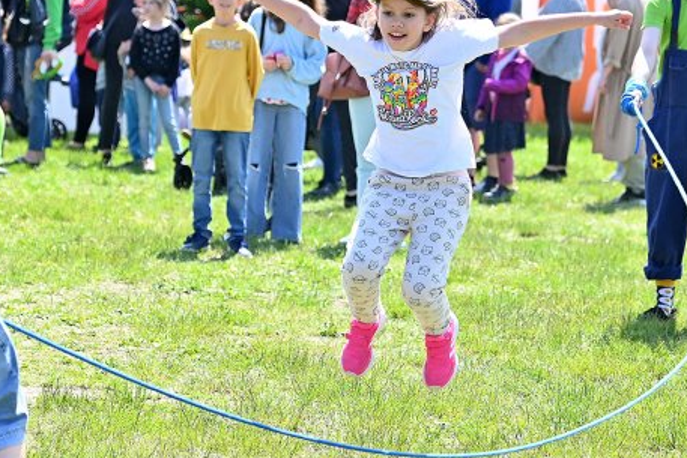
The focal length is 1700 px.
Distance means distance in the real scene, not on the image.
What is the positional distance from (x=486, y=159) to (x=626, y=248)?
3.18 m

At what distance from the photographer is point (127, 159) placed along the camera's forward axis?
48.5ft

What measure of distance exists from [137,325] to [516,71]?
20.7ft

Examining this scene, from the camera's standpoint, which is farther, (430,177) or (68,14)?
(68,14)

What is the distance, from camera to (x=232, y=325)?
26.5 feet

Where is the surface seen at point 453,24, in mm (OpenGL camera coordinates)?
(373, 696, -5768)

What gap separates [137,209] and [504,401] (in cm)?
555

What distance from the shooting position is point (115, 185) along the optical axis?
1294cm

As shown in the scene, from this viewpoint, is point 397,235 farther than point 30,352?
No

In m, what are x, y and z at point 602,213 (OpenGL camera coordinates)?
(1.94, 0.11, -12.74)

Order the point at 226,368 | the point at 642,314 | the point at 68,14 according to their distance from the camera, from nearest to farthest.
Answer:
the point at 226,368, the point at 642,314, the point at 68,14

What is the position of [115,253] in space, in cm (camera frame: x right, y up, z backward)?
(-133, -14, -988)

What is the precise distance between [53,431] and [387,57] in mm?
1757

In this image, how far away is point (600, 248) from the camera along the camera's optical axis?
1084 cm

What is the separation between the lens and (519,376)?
280 inches

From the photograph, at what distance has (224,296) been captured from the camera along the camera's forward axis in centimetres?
878

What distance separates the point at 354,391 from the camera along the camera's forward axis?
6.73 meters

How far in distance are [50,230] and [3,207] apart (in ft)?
2.85

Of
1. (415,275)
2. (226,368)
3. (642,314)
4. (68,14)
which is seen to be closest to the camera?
(415,275)

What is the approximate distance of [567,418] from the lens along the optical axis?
6.38 meters

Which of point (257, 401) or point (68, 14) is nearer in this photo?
point (257, 401)

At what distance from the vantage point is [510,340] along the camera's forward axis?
7.82 m

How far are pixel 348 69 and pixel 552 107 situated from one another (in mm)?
4533
